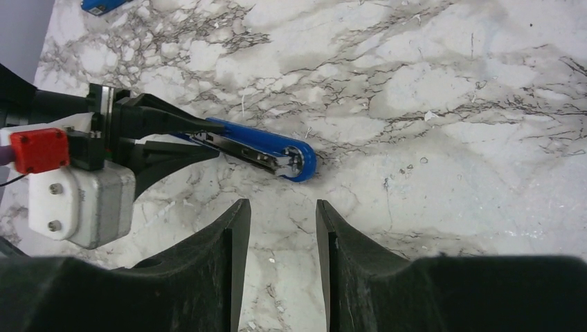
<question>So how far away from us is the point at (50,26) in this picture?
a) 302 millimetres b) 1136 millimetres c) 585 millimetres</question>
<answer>c</answer>
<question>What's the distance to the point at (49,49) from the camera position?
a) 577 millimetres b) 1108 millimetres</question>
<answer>a</answer>
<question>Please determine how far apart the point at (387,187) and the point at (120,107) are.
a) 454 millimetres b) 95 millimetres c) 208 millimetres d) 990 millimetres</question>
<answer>c</answer>
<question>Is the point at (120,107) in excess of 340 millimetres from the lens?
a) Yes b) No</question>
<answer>b</answer>
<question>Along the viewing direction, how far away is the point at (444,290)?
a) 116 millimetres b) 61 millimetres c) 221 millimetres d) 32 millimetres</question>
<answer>d</answer>
